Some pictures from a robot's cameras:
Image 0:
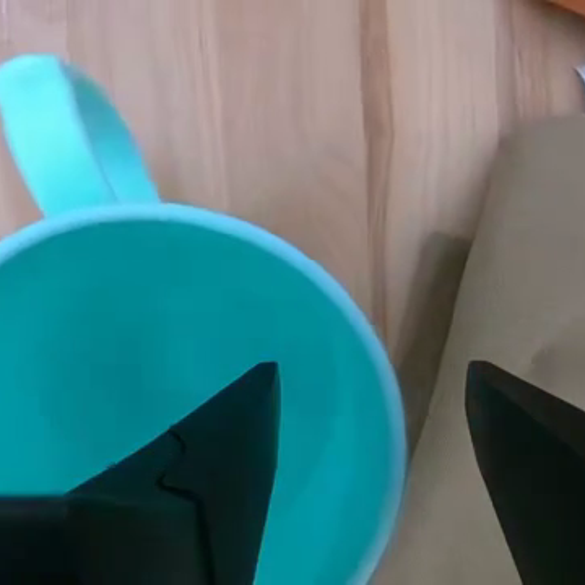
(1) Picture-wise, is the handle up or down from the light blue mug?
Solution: Up.
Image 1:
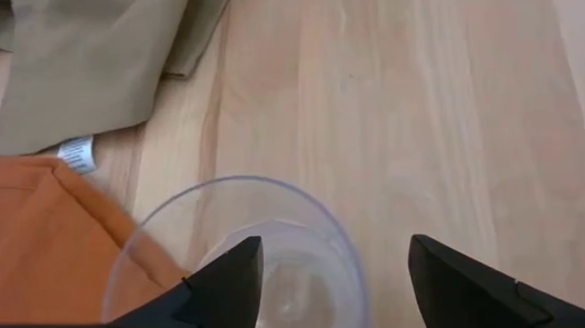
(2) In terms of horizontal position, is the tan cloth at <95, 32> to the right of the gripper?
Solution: Nope.
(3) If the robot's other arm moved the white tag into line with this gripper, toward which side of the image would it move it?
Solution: Right.
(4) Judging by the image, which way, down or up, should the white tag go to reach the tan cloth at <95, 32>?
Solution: Up.
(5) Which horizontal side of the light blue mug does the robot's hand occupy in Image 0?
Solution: Right.
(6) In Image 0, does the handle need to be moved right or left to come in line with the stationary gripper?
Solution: Right.
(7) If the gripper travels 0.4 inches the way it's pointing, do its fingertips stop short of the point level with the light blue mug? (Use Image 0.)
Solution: Yep.
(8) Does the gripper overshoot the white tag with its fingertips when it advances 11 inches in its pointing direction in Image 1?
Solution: Yep.
